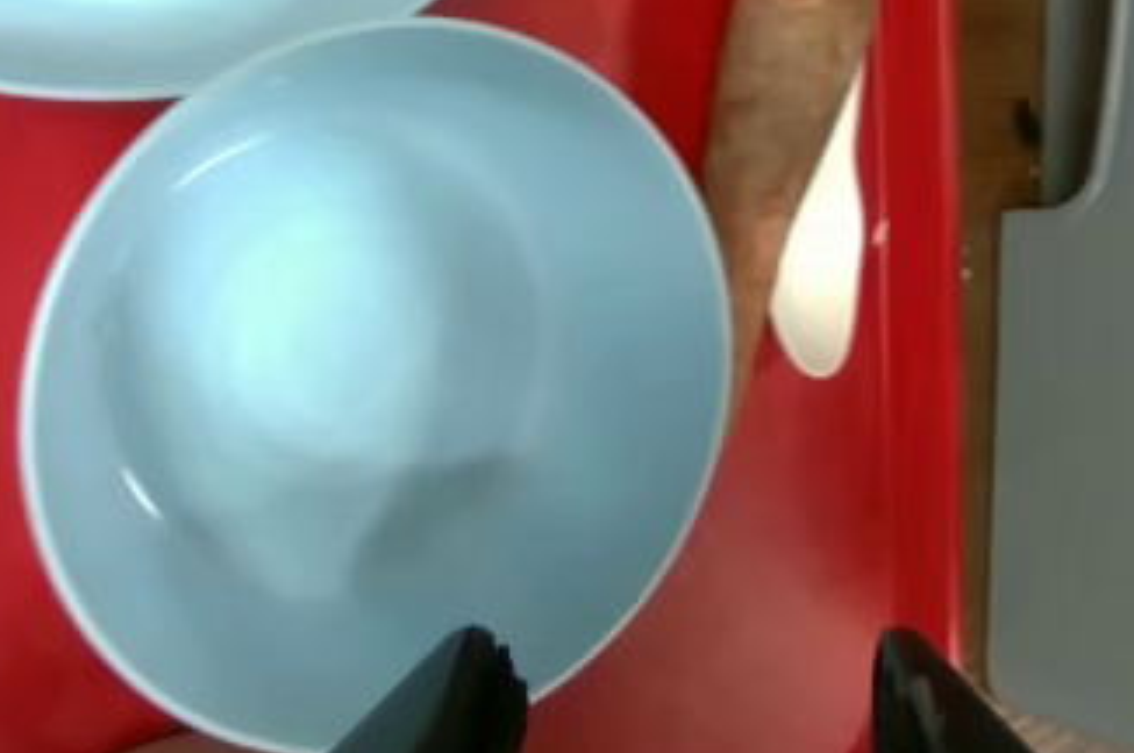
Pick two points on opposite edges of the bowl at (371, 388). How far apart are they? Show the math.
True span ≈ 11.7 cm
Opposite edges: (25, 473), (723, 288)
Span in pixels = √((723 - 25)² + (473 - 288)²) = 722 px
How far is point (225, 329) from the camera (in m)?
0.204
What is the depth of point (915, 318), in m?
0.312
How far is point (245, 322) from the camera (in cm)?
20.6
